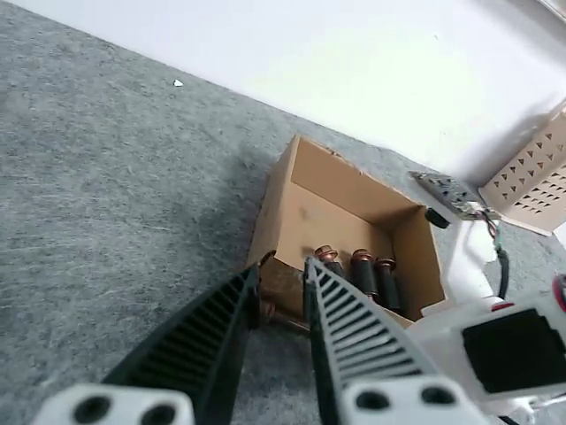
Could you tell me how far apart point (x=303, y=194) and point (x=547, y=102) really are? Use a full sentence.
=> Measured point to point, point (x=303, y=194) and point (x=547, y=102) are 16.4 in apart.
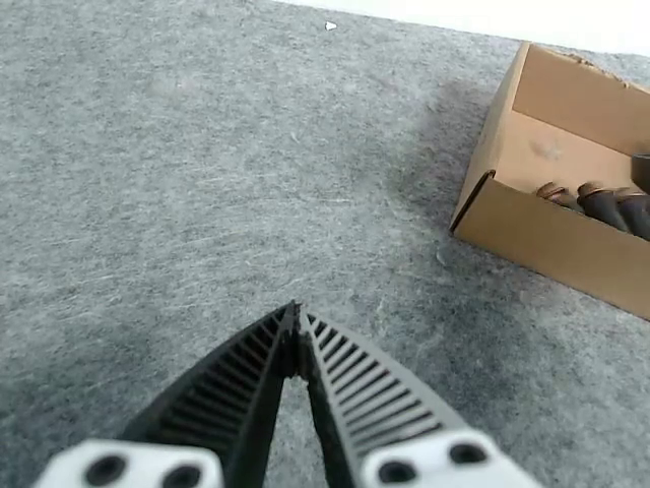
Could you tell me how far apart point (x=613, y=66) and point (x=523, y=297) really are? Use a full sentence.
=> Measured point to point, point (x=613, y=66) and point (x=523, y=297) are 12.6 in apart.
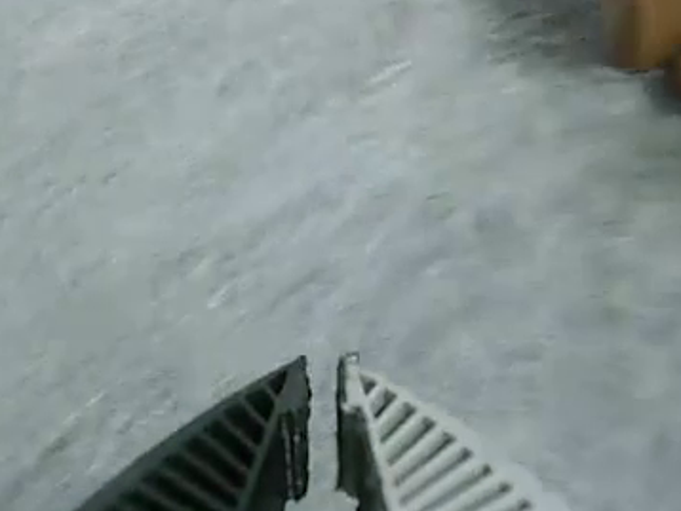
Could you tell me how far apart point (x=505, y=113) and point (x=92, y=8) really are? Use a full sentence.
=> Measured point to point, point (x=505, y=113) and point (x=92, y=8) are 7.0 in apart.
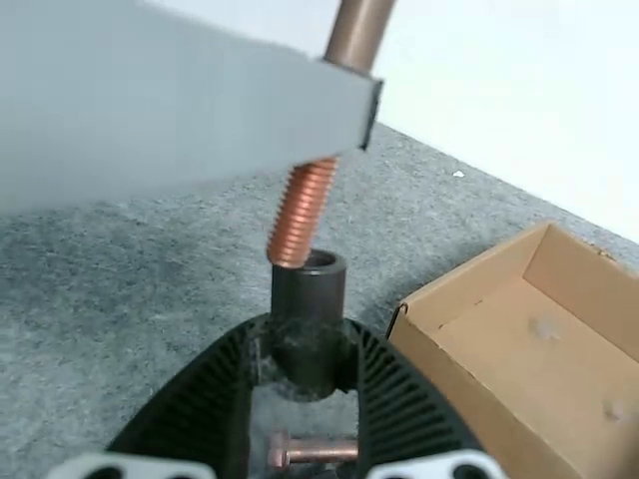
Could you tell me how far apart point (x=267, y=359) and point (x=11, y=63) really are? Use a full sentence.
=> Measured point to point, point (x=267, y=359) and point (x=11, y=63) are 3.3 in apart.
